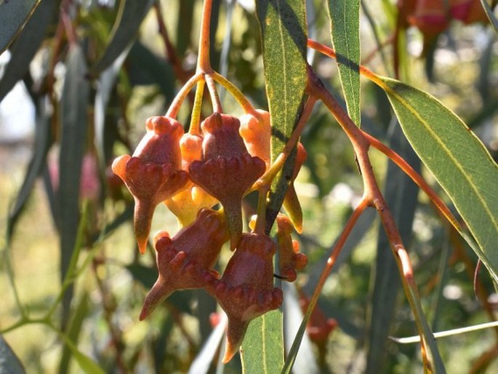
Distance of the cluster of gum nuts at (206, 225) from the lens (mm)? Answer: The depth is 413 millimeters.
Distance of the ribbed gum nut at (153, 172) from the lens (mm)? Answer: The depth is 406 millimeters.
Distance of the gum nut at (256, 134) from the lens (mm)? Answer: The depth is 433 millimeters.
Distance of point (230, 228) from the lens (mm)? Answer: The depth is 411 millimeters.
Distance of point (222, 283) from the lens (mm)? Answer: The depth is 401 millimeters.
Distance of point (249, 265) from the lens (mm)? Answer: The depth is 402 millimeters.
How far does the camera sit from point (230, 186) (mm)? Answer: Approximately 403 millimeters.
